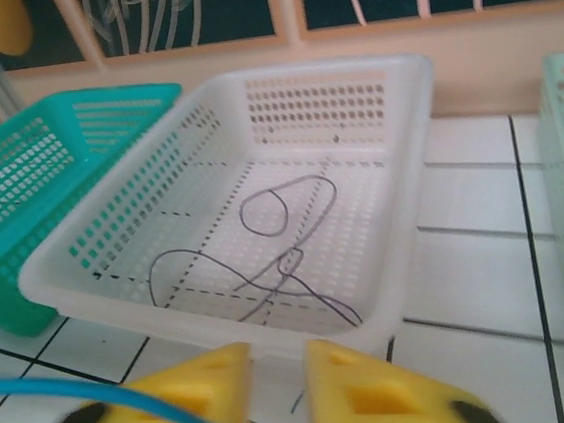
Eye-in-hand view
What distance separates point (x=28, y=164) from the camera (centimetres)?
54.5 centimetres
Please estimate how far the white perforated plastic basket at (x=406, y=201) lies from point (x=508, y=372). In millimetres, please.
132 millimetres
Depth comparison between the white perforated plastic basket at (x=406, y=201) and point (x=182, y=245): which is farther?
point (x=182, y=245)
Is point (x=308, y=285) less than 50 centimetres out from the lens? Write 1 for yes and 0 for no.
1
